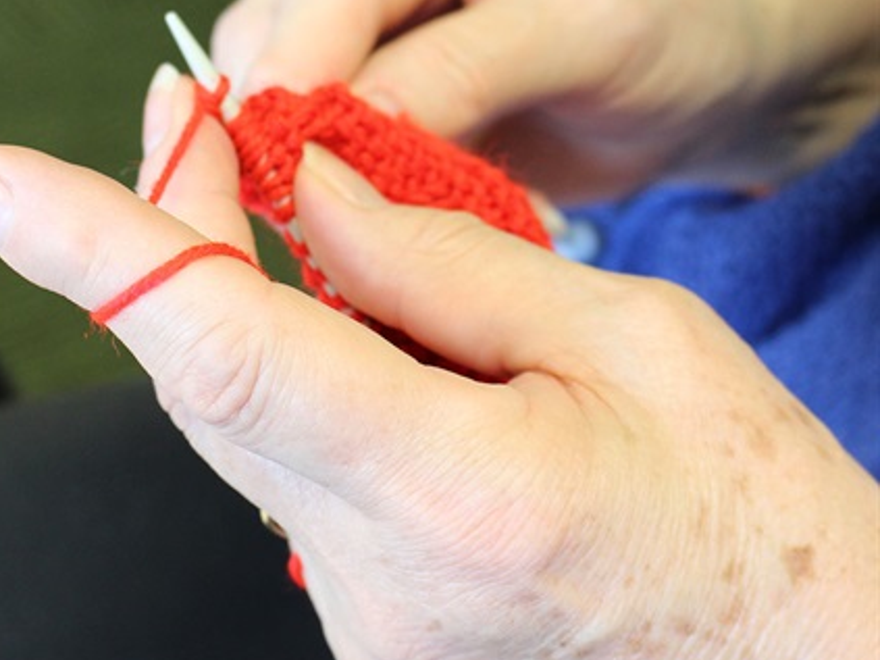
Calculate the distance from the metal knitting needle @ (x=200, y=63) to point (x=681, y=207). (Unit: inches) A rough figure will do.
Around 5 in.
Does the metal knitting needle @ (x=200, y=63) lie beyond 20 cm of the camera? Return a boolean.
True
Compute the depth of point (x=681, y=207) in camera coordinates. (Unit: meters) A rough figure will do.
Somewhere near 0.36 m.
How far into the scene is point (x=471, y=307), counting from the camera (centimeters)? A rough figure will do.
I'd say 26 cm.
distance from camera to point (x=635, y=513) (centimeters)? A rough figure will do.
It's 25 cm away.
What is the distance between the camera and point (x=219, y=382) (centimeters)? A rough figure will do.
Somewhere near 22 cm.
